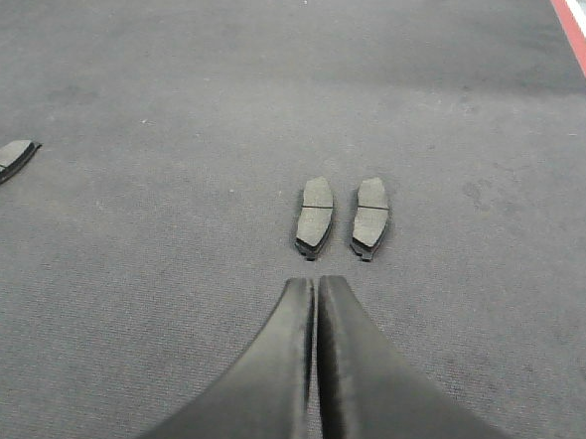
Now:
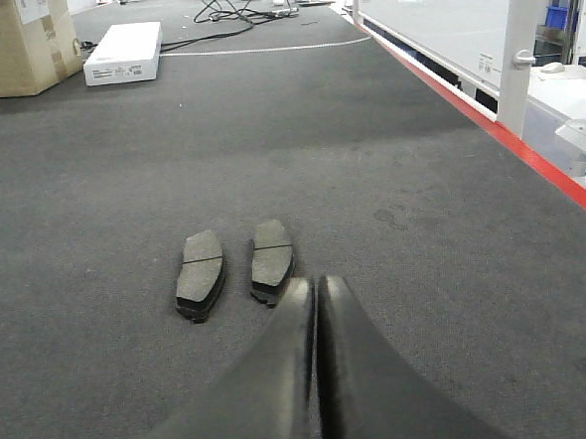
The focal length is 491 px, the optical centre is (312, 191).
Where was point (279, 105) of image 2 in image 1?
[400, 22]
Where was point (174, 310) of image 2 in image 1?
[293, 244]
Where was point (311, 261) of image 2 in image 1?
[401, 225]
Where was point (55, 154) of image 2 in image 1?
[197, 50]
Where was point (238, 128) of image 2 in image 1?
[358, 48]
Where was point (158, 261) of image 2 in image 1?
[282, 195]
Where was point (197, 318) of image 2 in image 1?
[309, 257]
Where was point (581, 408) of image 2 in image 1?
[572, 404]
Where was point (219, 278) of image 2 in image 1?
[329, 227]
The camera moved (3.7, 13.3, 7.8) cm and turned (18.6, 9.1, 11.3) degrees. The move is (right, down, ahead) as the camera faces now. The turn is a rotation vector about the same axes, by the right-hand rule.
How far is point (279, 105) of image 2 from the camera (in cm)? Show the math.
Match in image 1: (400, 22)
Lens distortion: small
Without the rotation = (400, 22) rotated by (-18.6, -9.1, -11.3) degrees = (301, 183)
Disparity in y = 183 - 105 = 78 px
Pixels from centre = 183 - 191 = -8 px
Depth = (focal length × move down - pixels from centre × move ahead) / disparity = (491 × 13.3 - (-8) × 7.8) / 78 = (6530.3 - (-62.4)) / 78 = 6592.7 / 78 = 84.5 cm
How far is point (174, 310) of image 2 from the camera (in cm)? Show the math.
Match in image 1: (293, 244)
Lens distortion: small
Without the rotation = (293, 244) rotated by (-18.6, -9.1, -11.3) degrees = (237, 431)
Disparity in y = 431 - 310 = 121 px
Pixels from centre = 431 - 191 = 240 px
Depth = (focal length × move down - pixels from centre × move ahead) / disparity = (491 × 13.3 - 240 × 7.8) / 121 = (6530.3 - 1872) / 121 = 4658.3 / 121 = 38.5 cm
